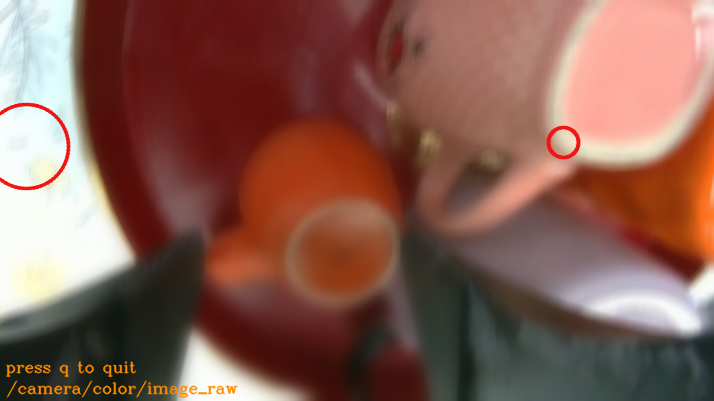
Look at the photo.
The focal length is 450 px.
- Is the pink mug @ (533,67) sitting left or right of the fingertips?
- right
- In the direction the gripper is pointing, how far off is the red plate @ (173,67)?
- around 6.0 centimetres
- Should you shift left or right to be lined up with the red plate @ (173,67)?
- left
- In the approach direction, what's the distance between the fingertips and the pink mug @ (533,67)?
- around 0.7 centimetres
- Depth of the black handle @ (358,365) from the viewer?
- around 20.7 centimetres
